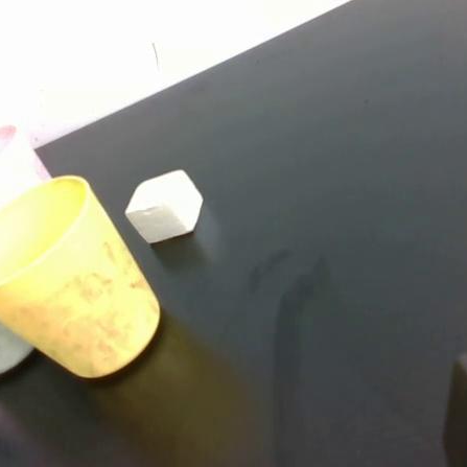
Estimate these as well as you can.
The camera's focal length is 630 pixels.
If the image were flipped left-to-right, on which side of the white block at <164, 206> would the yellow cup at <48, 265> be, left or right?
right

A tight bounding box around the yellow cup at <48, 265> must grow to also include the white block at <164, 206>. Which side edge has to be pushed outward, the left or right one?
right

